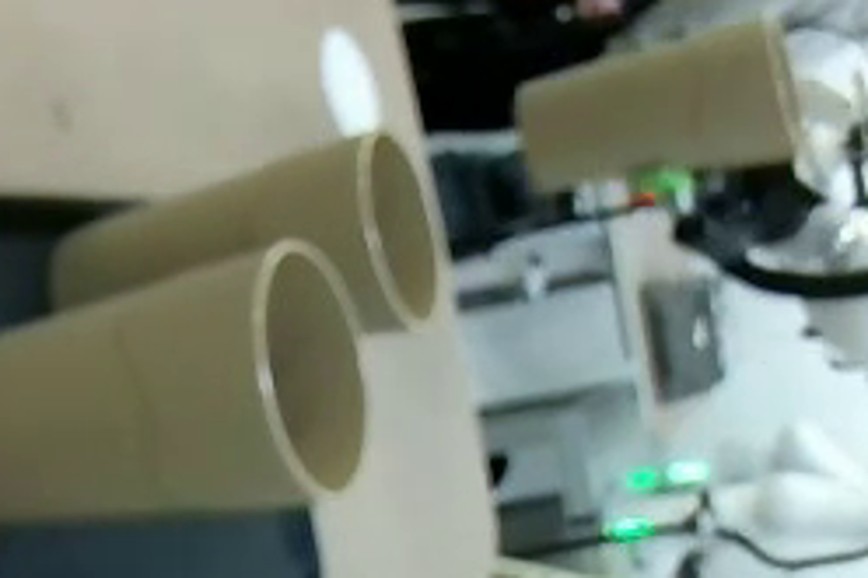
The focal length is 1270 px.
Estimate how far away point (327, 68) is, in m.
0.93
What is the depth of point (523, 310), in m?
2.83
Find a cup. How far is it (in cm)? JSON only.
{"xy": [204, 394], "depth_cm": 38.9}
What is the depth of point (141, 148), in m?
0.66
